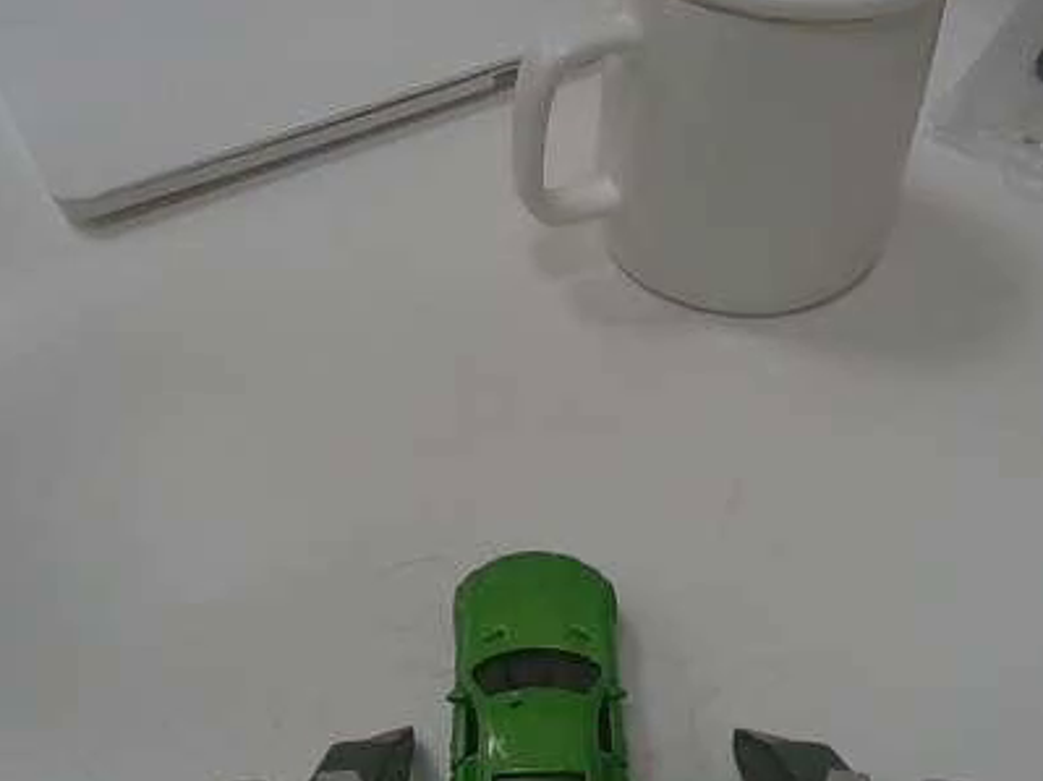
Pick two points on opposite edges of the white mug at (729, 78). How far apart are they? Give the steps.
Physical size ≈ 9.5 cm
Endpoints: (582, 42), (916, 126)
Apparent size = √((916 - 582)² + (126 - 42)²) = 344 px
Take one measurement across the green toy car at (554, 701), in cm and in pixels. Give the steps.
Physical size ≈ 3.7 cm
Endpoints: (450, 701), (623, 701)
Apparent size = 623 - 450 = 173 px
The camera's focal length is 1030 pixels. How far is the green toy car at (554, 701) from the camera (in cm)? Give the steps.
Distance from the camera = focal length × physical size / apparent size = 1030 × 3.7 / 173 = 22.0 cm
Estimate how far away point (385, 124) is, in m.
0.364
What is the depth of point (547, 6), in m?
0.394
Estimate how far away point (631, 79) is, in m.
0.268
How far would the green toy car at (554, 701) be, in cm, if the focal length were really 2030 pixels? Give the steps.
Distance from the camera = focal length × physical size / apparent size = 2030 × 3.7 / 173 = 43.4 cm
